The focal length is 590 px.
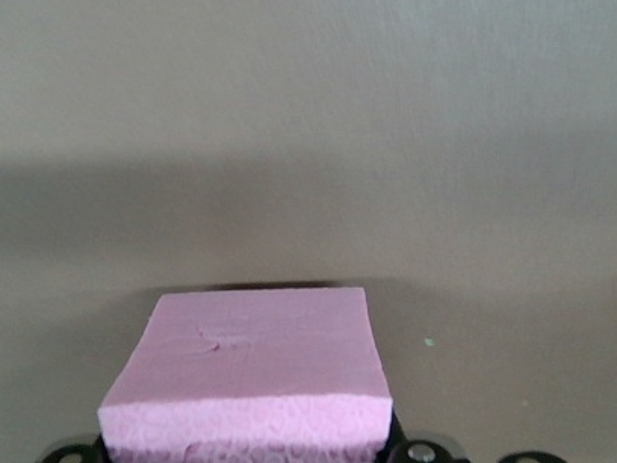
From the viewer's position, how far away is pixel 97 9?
0.171 m

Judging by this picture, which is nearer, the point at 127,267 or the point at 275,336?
the point at 275,336

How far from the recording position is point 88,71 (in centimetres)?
17.5

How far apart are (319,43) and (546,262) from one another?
104 millimetres

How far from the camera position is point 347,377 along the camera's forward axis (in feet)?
0.421

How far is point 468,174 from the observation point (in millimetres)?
189

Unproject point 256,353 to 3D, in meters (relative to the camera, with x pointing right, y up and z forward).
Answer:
(-0.012, -0.028, 0.140)

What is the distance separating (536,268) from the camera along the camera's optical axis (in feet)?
0.646

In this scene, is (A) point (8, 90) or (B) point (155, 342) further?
(A) point (8, 90)

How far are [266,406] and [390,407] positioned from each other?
2.5 cm

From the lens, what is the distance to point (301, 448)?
0.122m

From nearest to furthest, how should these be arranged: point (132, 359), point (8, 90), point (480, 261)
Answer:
point (132, 359)
point (8, 90)
point (480, 261)

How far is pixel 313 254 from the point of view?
19.2cm

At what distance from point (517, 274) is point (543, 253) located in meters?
0.011

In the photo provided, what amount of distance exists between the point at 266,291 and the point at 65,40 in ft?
0.322

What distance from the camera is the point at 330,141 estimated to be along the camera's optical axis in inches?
7.24

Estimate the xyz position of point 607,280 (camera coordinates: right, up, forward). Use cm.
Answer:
(10.0, -1.6, 19.8)

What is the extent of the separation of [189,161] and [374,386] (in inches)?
3.72

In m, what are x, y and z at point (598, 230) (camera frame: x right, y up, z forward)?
(0.096, 0.000, 0.195)

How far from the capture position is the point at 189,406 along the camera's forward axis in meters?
0.120

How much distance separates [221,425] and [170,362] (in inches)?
0.89

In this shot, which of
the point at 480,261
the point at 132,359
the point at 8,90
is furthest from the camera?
the point at 480,261

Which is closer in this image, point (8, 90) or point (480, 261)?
point (8, 90)
